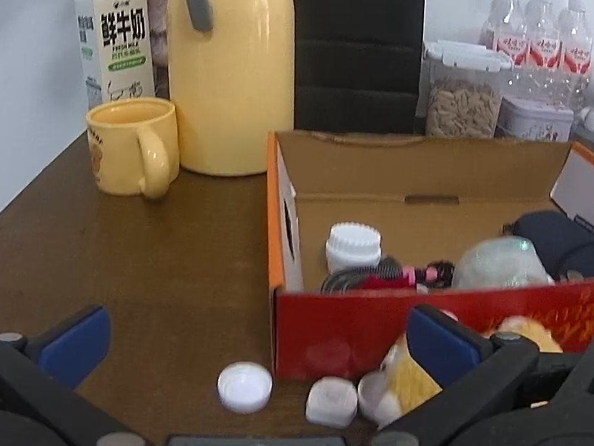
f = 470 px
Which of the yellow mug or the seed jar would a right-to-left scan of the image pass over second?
The yellow mug.

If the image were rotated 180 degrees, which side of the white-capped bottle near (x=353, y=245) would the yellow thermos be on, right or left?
Right.

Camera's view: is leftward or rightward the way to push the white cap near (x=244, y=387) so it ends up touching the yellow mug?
Leftward.

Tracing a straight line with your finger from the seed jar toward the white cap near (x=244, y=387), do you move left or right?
Left.

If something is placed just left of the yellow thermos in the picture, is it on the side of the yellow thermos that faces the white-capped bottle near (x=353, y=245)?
No.

